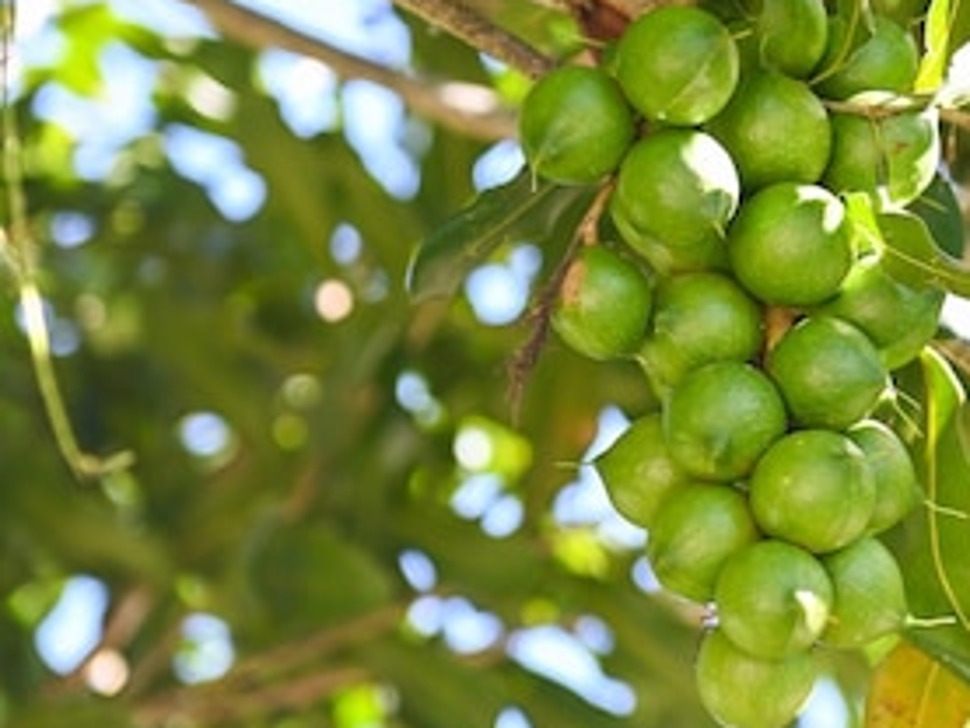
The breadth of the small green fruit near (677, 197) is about three centimetres.
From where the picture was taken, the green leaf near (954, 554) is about one hundred ten centimetres away.
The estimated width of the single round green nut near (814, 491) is three centimetres.
